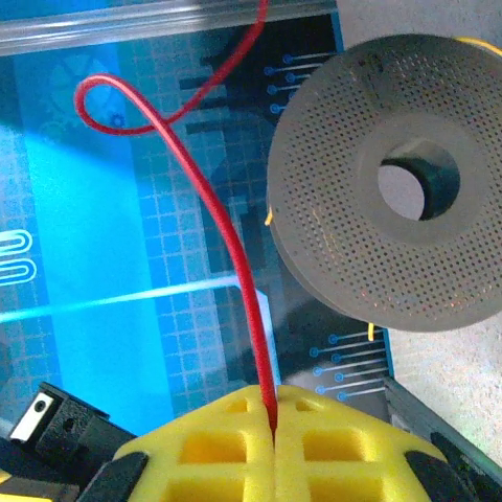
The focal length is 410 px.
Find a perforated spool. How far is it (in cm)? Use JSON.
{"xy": [440, 272], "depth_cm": 26.1}
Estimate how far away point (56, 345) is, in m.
0.745
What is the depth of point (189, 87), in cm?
76.6
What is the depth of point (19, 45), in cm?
74.2
